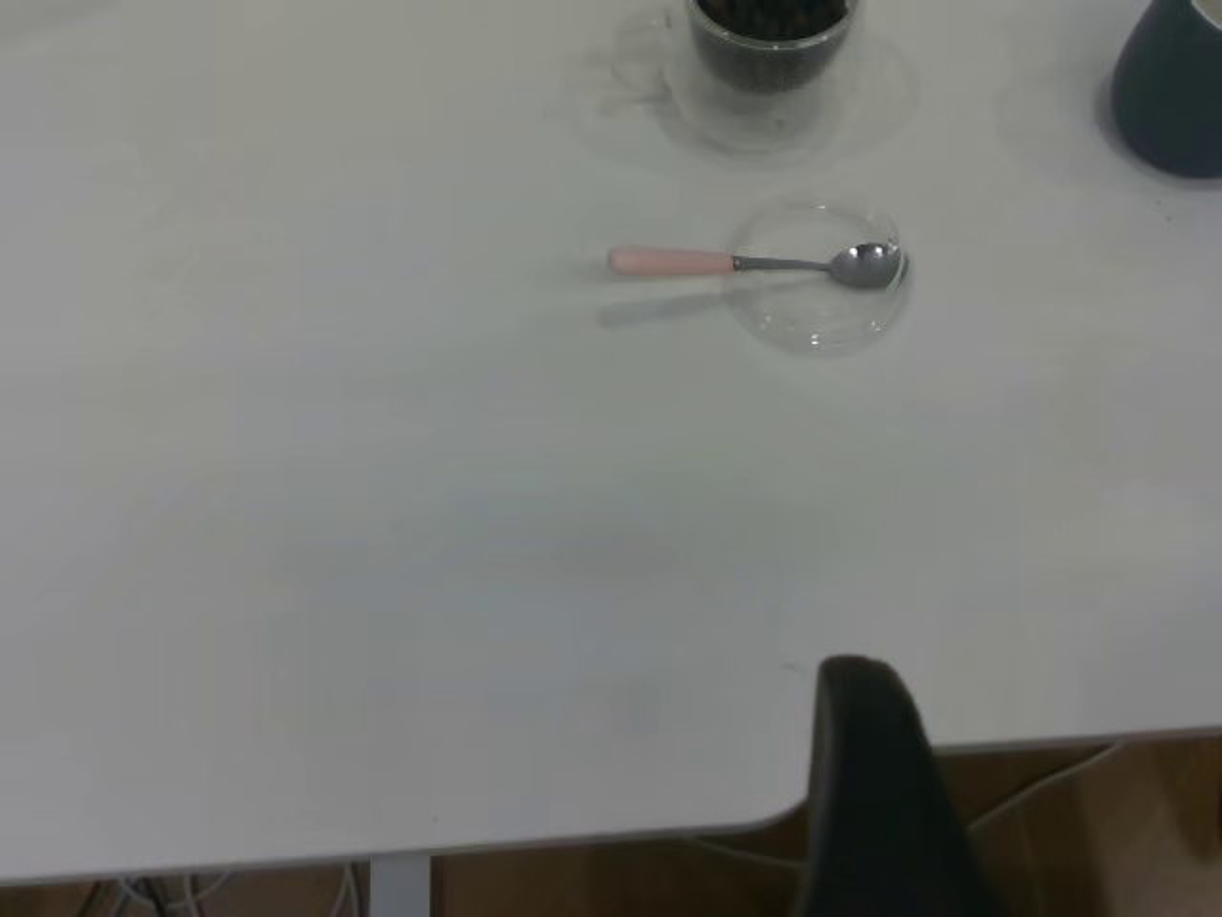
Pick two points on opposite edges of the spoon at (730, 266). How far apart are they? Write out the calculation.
Actual size ≈ 13.8 cm
Edge pixels: (610, 266), (900, 266)
Size in pixels = 900 − 610 = 290 px
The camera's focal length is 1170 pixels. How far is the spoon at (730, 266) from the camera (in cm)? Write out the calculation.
Depth = focal length × actual size / size in pixels = 1170 × 13.8 / 290 = 55.7 cm
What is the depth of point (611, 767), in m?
0.463
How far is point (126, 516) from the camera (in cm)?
51.1
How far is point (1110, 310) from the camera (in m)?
0.554
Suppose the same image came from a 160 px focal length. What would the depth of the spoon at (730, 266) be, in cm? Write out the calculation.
Depth = focal length × actual size / size in pixels = 160 × 13.8 / 290 = 7.6 cm
